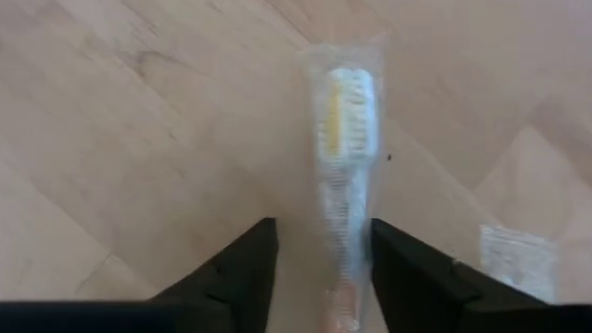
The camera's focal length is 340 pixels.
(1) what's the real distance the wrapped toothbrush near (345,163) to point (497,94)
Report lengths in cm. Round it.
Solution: 6
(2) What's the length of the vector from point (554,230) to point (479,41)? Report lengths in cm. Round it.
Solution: 7
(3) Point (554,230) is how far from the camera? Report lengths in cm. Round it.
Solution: 11
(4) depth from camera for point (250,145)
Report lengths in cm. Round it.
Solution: 10
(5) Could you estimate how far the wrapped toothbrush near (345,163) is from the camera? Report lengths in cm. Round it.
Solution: 10
